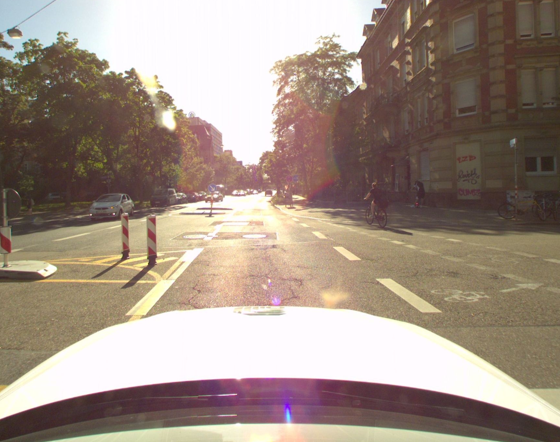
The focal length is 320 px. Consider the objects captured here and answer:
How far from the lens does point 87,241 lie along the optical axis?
9.41 meters

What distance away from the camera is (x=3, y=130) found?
20595 millimetres

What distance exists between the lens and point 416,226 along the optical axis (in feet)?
41.1

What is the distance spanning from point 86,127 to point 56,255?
1985 centimetres

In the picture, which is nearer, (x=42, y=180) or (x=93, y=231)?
(x=93, y=231)

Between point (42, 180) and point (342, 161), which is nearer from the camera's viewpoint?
point (342, 161)

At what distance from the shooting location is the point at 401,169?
1008 inches

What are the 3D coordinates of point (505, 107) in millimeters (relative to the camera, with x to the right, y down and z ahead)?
(11635, -5854, 16891)

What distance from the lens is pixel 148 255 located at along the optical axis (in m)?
6.49

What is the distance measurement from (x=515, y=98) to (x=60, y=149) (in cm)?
3372

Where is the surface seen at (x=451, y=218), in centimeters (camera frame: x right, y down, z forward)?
(743, -18, 1457)

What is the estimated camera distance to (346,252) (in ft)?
24.9

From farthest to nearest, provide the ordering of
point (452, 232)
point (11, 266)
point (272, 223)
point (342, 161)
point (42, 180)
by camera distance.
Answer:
1. point (42, 180)
2. point (342, 161)
3. point (272, 223)
4. point (452, 232)
5. point (11, 266)

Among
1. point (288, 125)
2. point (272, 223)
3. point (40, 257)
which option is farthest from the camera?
point (288, 125)

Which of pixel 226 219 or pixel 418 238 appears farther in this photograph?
pixel 226 219

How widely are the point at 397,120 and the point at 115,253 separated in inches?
951

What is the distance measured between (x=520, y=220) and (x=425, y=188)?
6.80 meters

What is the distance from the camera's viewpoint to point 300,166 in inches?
1872

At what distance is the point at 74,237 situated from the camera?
10.2 meters

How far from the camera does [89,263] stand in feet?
21.7

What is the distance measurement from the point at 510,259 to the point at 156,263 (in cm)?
721

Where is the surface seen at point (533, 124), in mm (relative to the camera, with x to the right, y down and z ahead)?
(12855, -4923, 16831)

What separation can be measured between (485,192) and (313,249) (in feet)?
46.2
